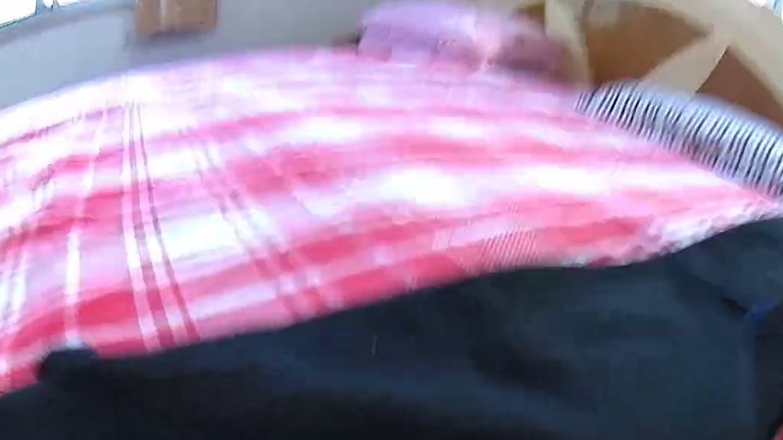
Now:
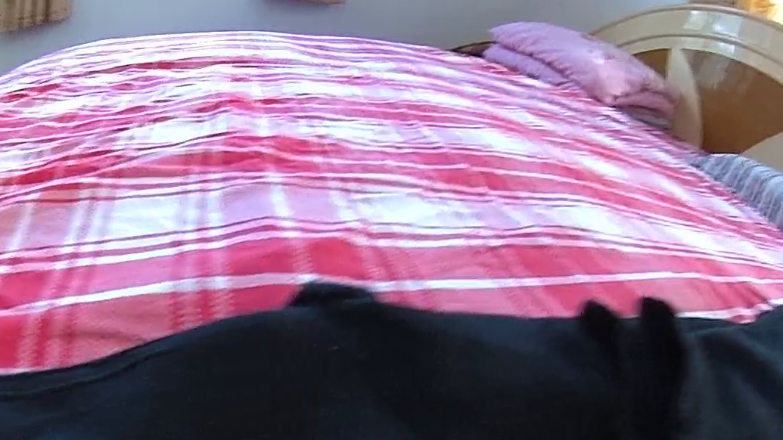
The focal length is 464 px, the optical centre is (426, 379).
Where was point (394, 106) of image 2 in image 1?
[227, 125]
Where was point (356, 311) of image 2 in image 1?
[74, 377]
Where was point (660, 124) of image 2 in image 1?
[546, 72]
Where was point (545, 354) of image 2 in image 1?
[273, 371]
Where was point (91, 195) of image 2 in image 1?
out of view
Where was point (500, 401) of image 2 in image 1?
[214, 439]
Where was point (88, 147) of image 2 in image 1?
out of view
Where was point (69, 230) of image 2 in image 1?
out of view
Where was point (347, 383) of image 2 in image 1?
out of view
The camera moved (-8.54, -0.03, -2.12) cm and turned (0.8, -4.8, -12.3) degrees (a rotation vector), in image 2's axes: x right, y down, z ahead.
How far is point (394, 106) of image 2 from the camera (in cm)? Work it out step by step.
In image 1: (227, 125)
Lens distortion: too large to triangulate
Depth by eye ≈ 47.7 cm
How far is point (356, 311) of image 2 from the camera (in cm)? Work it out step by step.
In image 1: (74, 377)
Lens distortion: too large to triangulate
Depth by eye ≈ 16.0 cm
